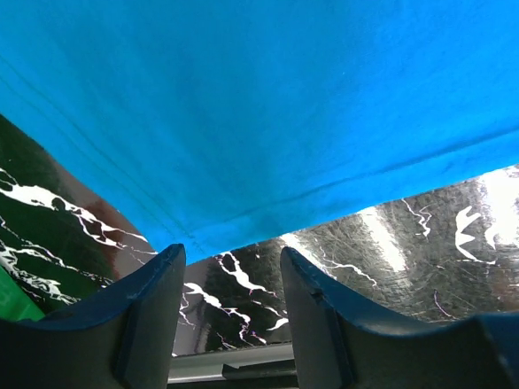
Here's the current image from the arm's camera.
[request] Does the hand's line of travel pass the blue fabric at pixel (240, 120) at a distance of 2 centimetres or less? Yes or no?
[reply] No.
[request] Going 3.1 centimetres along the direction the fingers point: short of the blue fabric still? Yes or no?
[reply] No.
